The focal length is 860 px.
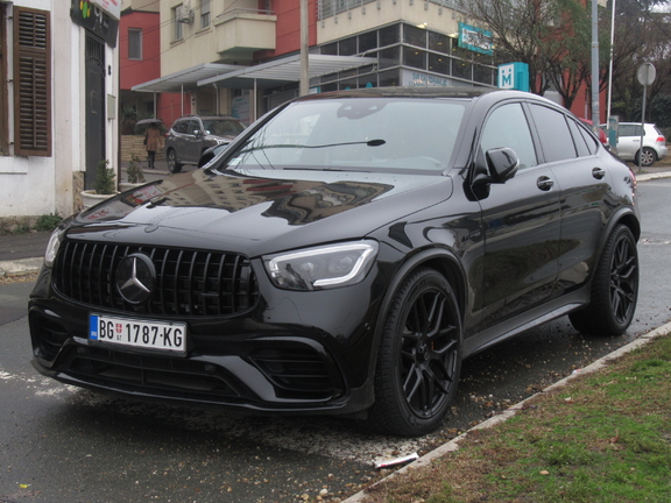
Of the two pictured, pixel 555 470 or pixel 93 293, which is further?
pixel 93 293

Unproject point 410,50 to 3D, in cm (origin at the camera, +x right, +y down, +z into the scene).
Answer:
(261, -698, 3005)

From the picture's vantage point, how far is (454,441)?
3602 mm

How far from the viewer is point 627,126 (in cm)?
3169

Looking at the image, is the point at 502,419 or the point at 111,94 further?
the point at 111,94

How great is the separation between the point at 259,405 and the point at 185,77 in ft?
109

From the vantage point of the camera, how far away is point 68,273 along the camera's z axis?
387 centimetres

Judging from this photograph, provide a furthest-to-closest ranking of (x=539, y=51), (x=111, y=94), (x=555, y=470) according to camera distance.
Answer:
(x=539, y=51)
(x=111, y=94)
(x=555, y=470)

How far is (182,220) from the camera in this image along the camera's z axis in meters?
3.76

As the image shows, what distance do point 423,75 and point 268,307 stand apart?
1110 inches

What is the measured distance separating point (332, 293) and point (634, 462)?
1.29m

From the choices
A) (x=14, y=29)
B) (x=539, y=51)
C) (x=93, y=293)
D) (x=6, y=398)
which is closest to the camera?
(x=93, y=293)

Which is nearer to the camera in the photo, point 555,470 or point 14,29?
point 555,470

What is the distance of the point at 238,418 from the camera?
4.21 metres

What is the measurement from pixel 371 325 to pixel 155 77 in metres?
45.3

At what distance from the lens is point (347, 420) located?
162 inches

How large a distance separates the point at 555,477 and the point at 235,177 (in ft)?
7.64

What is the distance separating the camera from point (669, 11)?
5109 cm

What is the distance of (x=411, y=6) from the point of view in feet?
96.9

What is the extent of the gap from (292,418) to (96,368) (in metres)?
1.00

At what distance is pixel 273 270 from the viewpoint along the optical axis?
3441 millimetres

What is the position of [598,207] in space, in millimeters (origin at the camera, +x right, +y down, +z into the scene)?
(1732, -288, 5717)

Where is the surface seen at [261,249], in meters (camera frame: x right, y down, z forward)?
(-0.30, -0.01, 3.45)
